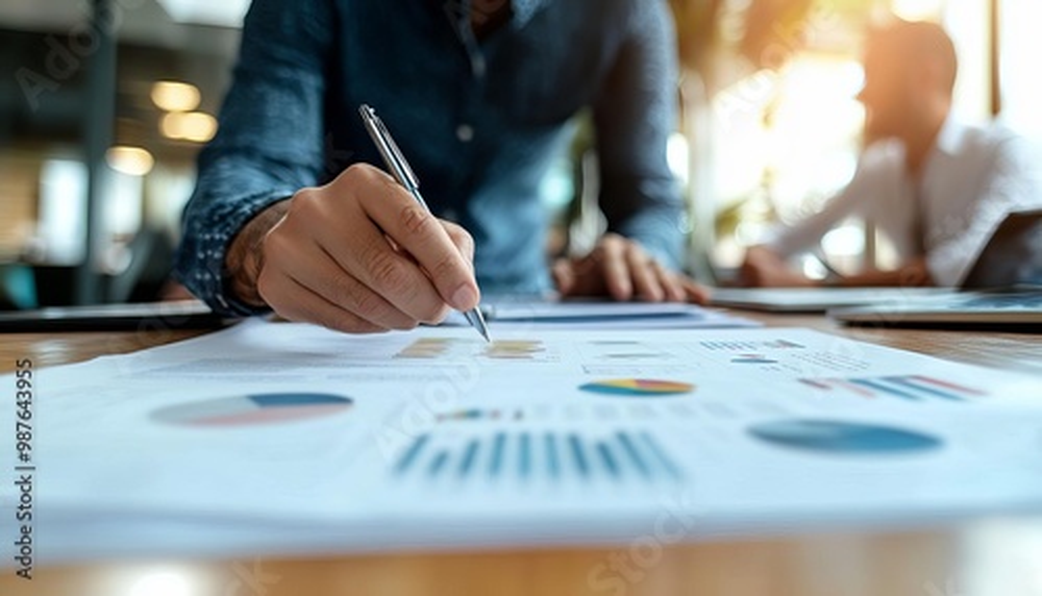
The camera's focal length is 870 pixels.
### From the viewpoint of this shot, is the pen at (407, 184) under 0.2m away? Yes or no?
no

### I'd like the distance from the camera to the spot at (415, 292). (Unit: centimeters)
approx. 43cm

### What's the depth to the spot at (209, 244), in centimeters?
approx. 57cm

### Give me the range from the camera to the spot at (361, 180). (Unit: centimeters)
approx. 43cm

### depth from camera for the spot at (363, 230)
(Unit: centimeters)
approx. 43cm

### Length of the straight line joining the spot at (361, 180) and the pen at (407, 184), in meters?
approx. 0.02m

